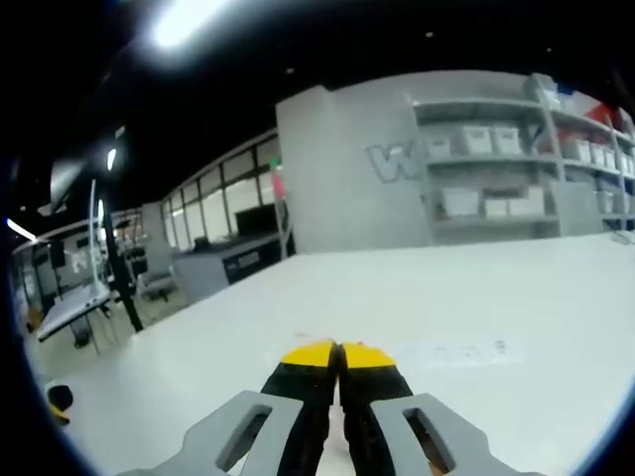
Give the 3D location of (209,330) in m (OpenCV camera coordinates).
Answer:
(-0.264, 0.184, 0.376)

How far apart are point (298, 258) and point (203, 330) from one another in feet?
2.135

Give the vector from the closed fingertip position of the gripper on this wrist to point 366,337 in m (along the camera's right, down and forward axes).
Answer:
(0.044, 0.088, 0.177)

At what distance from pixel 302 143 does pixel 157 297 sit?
10.659 ft

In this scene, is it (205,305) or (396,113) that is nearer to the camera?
(205,305)

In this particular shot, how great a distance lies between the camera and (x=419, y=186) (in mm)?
2484

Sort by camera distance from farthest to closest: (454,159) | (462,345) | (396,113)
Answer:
1. (396,113)
2. (454,159)
3. (462,345)

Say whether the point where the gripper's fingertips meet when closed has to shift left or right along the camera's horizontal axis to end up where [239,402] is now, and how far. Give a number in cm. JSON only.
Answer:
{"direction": "left", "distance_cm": 4.1}

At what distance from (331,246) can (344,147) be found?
1436 millimetres

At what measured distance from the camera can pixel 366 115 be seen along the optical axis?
2511mm

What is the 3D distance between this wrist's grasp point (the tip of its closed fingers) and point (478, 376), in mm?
187

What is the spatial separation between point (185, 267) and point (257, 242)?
1.036m

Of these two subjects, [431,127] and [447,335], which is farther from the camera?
[431,127]

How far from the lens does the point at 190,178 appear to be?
4.221 meters

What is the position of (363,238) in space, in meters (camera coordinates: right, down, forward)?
(0.448, -0.107, 2.866)

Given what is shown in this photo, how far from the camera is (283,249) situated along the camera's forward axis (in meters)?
2.830

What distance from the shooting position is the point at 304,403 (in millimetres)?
57

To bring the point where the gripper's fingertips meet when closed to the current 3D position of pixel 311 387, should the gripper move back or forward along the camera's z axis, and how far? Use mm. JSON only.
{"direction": "back", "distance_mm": 61}

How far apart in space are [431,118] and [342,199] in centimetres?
161.8

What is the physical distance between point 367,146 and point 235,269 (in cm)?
228.6

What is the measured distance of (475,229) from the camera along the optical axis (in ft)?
6.363

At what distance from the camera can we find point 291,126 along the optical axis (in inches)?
109.95

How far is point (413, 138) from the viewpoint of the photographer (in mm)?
2391

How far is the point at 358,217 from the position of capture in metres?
2.847

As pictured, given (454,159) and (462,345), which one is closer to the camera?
(462,345)

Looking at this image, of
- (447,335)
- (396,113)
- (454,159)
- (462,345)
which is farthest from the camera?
(396,113)

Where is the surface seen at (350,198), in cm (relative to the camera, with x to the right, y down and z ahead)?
(27.2, -65.5, 284.3)
